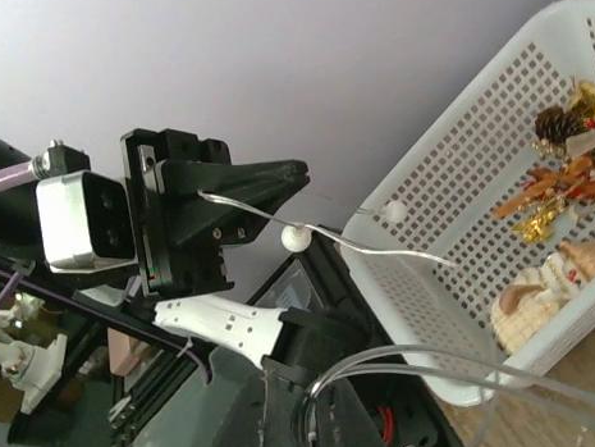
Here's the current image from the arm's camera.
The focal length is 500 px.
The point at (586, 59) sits 50.3 cm from the camera.
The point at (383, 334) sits 57.7 cm from the camera.
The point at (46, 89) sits 60.6 cm from the camera.
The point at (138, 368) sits 102.0 cm from the camera.
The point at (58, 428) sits 312.8 cm from the camera.
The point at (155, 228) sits 27.6 cm from the camera.
